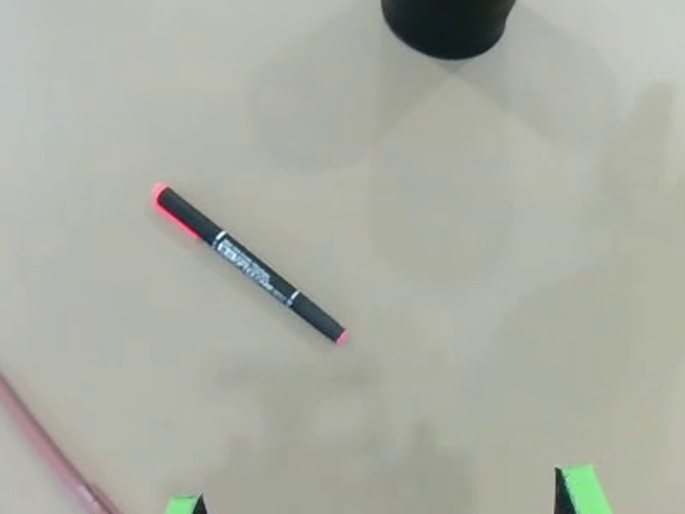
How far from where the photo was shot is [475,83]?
379mm

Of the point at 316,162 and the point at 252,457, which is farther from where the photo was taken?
the point at 316,162

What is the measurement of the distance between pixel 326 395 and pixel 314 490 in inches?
2.03

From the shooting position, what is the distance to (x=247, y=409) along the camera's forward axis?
0.325 m

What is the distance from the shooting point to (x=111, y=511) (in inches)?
12.12

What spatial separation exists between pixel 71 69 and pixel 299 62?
0.149 meters

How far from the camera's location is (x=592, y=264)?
1.155 ft

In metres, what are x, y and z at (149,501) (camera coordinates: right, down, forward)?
(-0.106, 0.130, 0.310)

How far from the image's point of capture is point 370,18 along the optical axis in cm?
38.8

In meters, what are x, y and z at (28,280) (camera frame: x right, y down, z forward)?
(-0.185, 0.010, 0.338)

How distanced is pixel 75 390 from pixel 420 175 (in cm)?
23.3

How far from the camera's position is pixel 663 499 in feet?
1.042

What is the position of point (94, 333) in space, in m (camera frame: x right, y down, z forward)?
(-0.140, 0.041, 0.332)

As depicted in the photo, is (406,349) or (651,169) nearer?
(406,349)

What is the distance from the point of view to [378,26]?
0.386 metres

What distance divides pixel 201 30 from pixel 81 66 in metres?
0.081

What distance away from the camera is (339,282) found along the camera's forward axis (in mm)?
344

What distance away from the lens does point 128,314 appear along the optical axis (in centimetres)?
33.5

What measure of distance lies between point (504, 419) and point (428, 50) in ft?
0.750

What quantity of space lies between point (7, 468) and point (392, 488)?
0.221m

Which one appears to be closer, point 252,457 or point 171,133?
point 252,457
